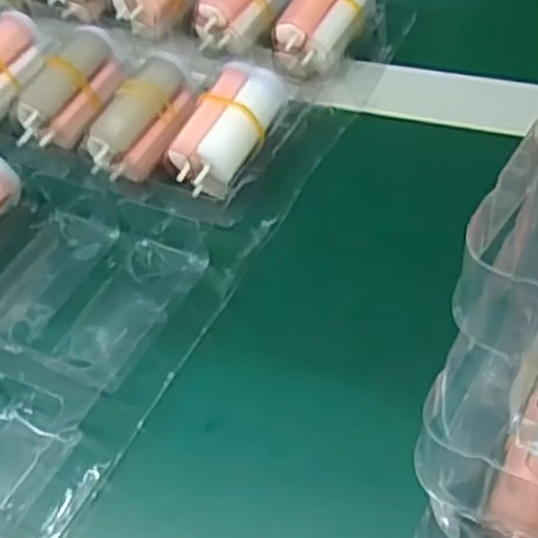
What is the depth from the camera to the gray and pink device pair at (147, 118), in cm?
34.7
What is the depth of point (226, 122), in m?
0.328
